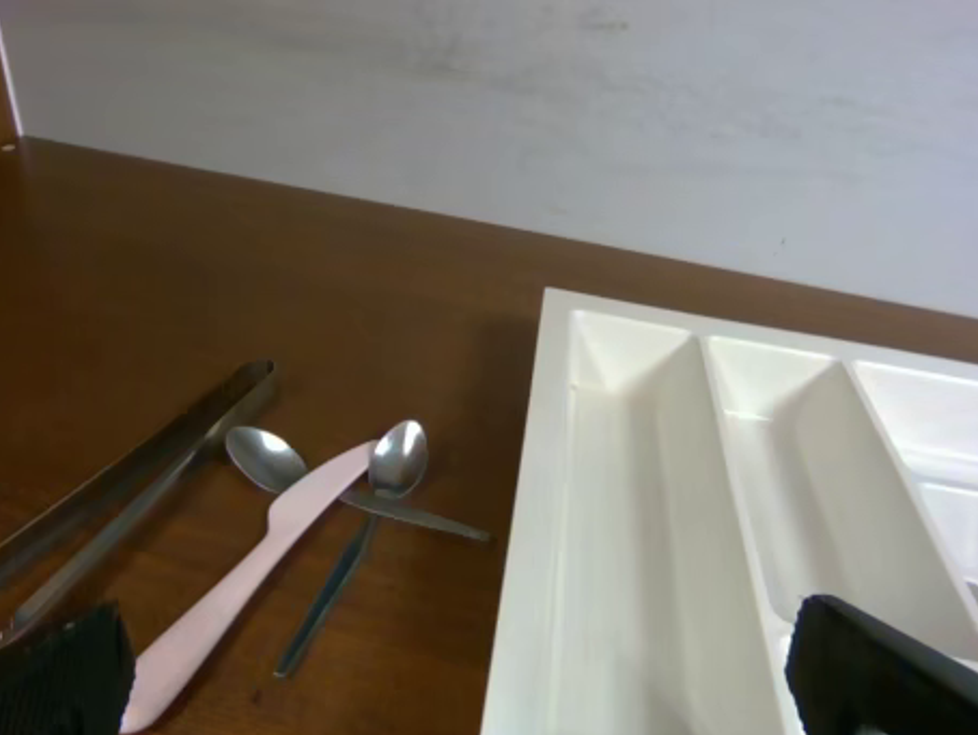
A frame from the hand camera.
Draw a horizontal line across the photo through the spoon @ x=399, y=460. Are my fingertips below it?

yes

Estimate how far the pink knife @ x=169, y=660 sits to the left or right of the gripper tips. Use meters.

0.106 left

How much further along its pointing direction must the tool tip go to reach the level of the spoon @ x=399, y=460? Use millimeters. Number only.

211

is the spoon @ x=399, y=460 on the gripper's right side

no

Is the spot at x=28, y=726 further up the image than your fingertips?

no

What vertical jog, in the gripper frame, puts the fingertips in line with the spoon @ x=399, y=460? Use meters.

0.103 down

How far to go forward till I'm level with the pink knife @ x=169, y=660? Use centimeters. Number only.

11.1

